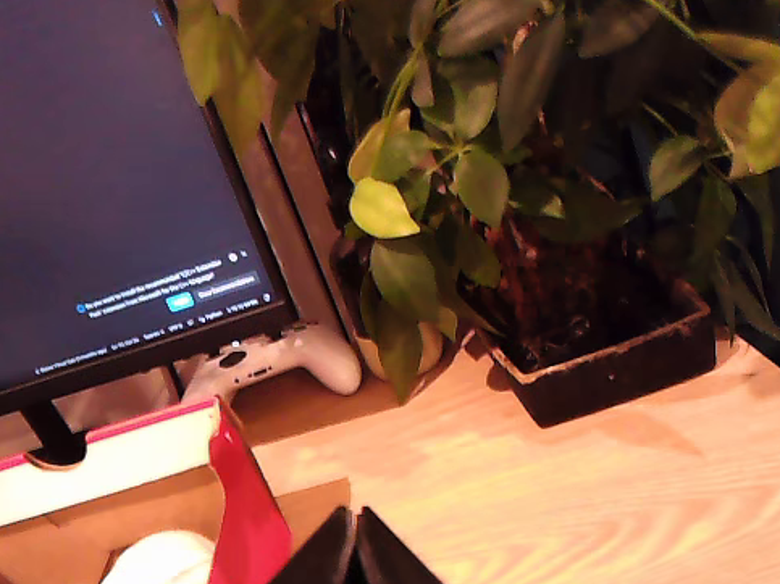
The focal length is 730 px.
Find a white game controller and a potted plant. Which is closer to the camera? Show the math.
White game controller: at (309, 346), depth: about 59.7 cm
Potted plant: at (564, 144), depth: about 40.5 cm
Comparison: 40.5 < 59.7
Answer: potted plant
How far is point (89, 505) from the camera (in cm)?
45.1
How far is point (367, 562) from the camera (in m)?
0.107
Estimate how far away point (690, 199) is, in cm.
40.8
